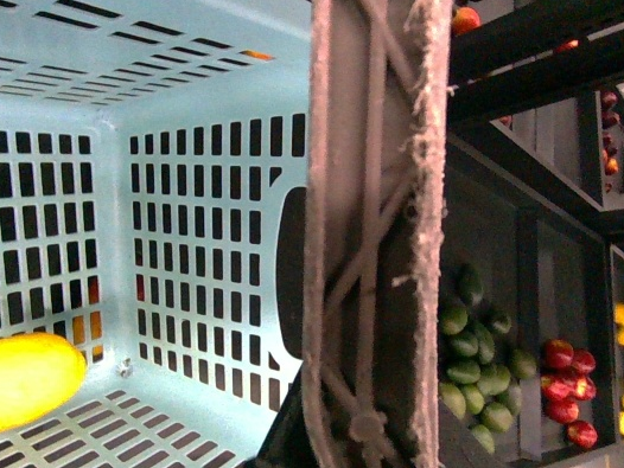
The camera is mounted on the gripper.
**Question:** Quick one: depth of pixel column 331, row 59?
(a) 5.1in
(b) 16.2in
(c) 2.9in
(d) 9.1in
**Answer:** c

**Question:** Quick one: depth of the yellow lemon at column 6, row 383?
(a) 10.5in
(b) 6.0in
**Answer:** a

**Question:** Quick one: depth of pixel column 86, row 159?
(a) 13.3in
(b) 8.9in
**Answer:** a

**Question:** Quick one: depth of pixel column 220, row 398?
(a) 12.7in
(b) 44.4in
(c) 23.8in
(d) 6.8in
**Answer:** a

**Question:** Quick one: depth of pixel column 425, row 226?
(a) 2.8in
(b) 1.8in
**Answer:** a

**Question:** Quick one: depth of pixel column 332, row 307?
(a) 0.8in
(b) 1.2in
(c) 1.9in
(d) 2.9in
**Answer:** d

